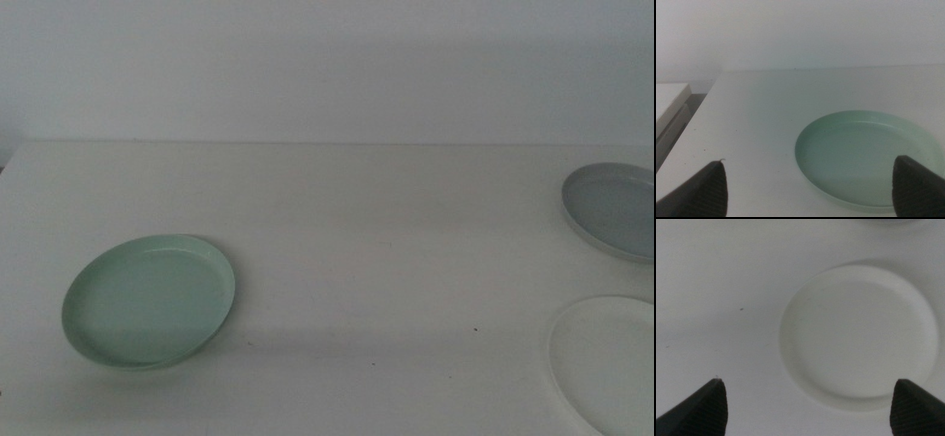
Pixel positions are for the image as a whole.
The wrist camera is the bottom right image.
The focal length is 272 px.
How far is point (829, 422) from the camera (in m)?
0.323
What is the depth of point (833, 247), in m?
0.386
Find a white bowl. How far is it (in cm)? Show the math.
Position in the image: (859, 336)
Endpoints: (795, 381), (920, 292)
Apparent size = √((920 - 795)² + (381 - 292)²) = 153 px
Real size ≈ 18.7 cm
Depth = focal length · real size / apparent size = 272 · 18.7 / 153 = 33.2 cm
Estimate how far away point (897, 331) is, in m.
0.334
